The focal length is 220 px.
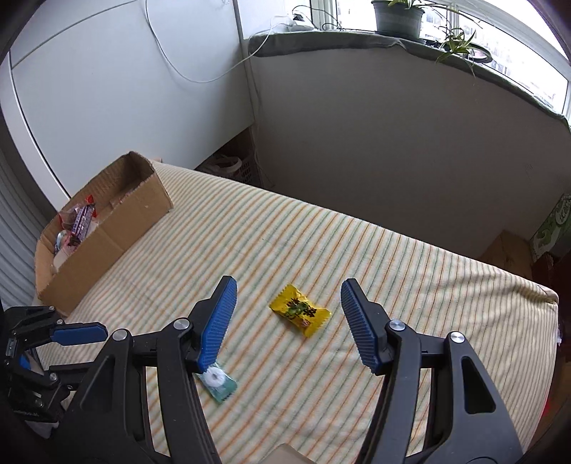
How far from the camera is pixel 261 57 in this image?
0.522 m

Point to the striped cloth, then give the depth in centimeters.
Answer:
(321, 243), 22.4 centimeters

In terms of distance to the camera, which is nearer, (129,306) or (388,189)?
(129,306)

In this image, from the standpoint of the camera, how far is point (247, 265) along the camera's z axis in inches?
8.55

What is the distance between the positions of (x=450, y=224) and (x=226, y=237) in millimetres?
690

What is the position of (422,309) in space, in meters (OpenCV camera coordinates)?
(0.124, 0.077, 0.164)

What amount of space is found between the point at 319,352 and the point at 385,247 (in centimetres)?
12.3

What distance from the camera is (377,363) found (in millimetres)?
60

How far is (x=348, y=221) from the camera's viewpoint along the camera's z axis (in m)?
0.240

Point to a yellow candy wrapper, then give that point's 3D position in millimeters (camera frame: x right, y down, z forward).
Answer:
(299, 309), at (11, 71, 176)

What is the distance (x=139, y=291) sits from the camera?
205mm

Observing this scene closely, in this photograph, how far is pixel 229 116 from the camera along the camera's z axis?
625 millimetres

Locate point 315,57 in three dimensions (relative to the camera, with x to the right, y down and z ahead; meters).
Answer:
(0.075, -0.446, 0.454)

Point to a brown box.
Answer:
(506, 250)

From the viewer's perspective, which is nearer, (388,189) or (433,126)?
(433,126)

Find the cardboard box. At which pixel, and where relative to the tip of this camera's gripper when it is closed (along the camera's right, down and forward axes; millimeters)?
[106,235], offset (-230, -25, 81)

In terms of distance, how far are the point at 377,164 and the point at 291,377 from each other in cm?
60.6

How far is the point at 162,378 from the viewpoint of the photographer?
4.5 centimetres

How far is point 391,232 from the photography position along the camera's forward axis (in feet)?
0.732

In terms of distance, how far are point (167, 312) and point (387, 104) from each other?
0.605 metres

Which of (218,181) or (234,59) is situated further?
(234,59)

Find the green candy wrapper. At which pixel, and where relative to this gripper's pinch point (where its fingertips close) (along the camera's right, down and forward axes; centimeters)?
[219,384], offset (-5.7, 9.6, 1.3)
